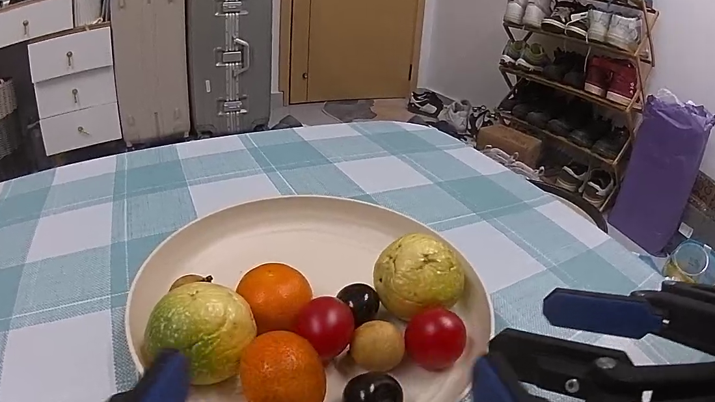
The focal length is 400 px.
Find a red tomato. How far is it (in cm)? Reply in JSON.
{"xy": [323, 326], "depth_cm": 18.3}
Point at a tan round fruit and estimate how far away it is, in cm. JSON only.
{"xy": [375, 345], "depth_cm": 18.1}
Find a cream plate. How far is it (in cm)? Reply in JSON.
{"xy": [314, 227], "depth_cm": 29.0}
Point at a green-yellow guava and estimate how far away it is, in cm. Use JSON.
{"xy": [199, 334], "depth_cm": 15.7}
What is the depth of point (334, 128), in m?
0.517
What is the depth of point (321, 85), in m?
2.520
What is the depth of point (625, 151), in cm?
127.0
